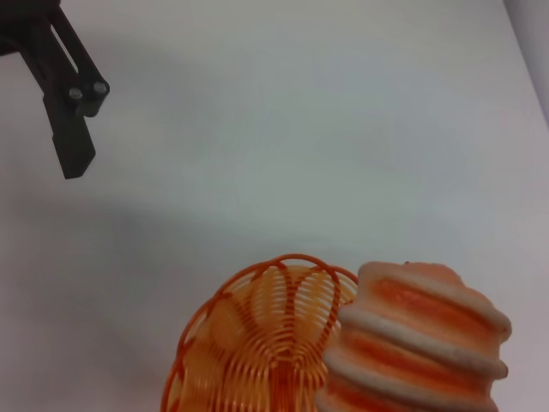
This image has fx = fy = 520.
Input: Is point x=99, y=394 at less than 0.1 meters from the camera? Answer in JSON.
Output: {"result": false}
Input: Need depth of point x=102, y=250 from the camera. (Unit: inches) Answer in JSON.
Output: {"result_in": 12.1}
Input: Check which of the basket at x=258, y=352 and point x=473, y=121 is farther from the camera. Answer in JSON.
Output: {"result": "point x=473, y=121"}
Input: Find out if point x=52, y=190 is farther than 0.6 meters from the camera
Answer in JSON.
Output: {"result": false}
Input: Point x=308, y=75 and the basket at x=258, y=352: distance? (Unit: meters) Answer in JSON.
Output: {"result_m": 0.241}
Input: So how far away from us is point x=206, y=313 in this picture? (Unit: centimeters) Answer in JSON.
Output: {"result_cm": 30.0}
